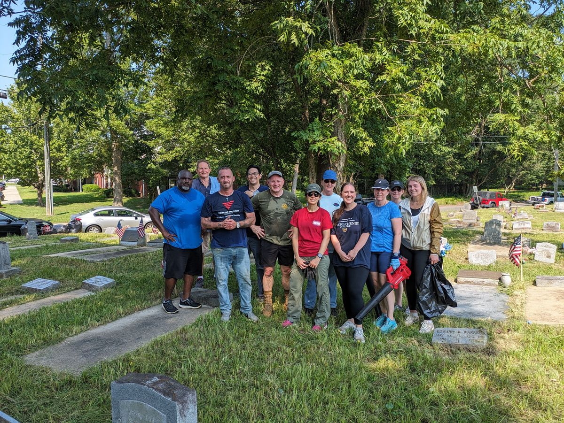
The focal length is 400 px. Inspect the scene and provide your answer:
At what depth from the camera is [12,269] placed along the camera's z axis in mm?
8500

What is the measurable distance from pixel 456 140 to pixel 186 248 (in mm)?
12719

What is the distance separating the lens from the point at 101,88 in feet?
21.9

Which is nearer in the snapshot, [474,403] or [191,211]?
[474,403]

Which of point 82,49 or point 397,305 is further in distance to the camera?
point 82,49

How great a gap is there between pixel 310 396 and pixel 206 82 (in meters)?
8.64

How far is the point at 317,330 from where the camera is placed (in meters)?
5.03

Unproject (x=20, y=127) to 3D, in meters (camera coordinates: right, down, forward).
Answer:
(-23.10, -7.44, 35.75)

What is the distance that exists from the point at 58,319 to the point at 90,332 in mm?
699

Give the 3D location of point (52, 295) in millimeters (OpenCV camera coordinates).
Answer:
(-3876, 1420, 6820)

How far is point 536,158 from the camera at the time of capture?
46094mm

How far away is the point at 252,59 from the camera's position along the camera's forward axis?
36.8ft

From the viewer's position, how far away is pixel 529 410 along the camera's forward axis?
336 centimetres

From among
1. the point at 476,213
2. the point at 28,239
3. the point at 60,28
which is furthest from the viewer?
the point at 476,213

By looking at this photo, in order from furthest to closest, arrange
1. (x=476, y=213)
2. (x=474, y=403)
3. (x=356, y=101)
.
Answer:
(x=476, y=213), (x=356, y=101), (x=474, y=403)

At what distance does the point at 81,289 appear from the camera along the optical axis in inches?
285

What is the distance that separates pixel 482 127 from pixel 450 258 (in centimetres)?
1226

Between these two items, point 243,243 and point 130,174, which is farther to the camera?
point 130,174

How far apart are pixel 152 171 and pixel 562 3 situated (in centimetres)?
2850

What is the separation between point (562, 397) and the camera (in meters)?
3.50

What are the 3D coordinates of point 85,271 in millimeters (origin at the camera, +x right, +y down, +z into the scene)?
(-4165, 1274, 8555)

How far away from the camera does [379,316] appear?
17.9ft

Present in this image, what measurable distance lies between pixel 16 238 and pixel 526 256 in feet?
58.5
